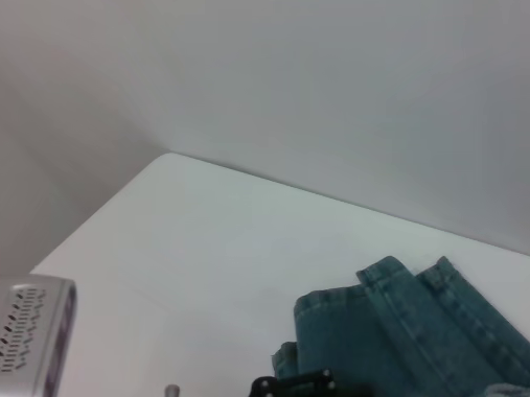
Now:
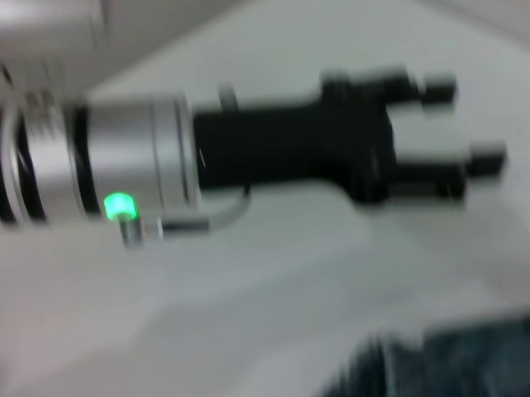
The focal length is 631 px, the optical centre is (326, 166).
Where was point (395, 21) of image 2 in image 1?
[222, 181]
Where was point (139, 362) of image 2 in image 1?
out of view
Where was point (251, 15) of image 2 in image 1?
[109, 201]
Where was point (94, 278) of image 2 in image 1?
out of view
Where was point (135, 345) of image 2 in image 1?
out of view
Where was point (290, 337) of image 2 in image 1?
out of view
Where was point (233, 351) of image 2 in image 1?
out of view
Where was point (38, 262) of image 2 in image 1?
out of view
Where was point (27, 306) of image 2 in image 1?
out of view
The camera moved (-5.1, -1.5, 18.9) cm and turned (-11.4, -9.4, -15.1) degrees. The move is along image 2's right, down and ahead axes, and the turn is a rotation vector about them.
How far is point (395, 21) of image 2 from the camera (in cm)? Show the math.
In image 1: (222, 181)
Lens distortion: small
Without the rotation = (222, 181) rotated by (11.4, 9.4, 15.1) degrees = (341, 42)
Shift in x = 341 - 395 = -54 px
Pixels from centre = 341 - 326 = 15 px
Depth = (focal length · move right - pixels from centre · move ahead) / shift = (631 · (-5.1) - 15 · 18.9) / (-54) = (-3218.1 - 283.5) / (-54) = -3501.6 / (-54) = 64.8 cm
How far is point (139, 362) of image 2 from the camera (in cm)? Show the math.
In image 1: out of view, so can't triangulate
Depth ≈ 43.6 cm
